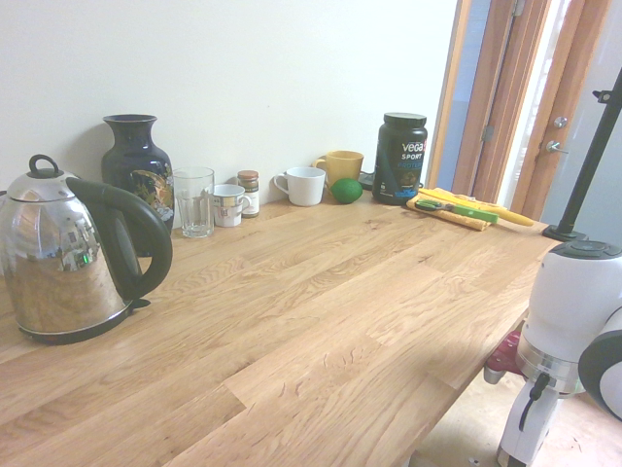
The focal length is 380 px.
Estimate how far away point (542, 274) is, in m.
0.442
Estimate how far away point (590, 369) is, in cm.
35.9
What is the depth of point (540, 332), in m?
0.453
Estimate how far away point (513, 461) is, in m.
0.505
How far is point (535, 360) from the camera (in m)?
0.460
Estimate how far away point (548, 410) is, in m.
0.437
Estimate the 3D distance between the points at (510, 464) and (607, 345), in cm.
26.7
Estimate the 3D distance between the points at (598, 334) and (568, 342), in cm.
3.1
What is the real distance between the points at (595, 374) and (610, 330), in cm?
5.4
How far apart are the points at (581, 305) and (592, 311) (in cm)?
1.2
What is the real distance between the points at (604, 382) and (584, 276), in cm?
11.2
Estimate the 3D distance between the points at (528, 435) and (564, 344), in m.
0.111
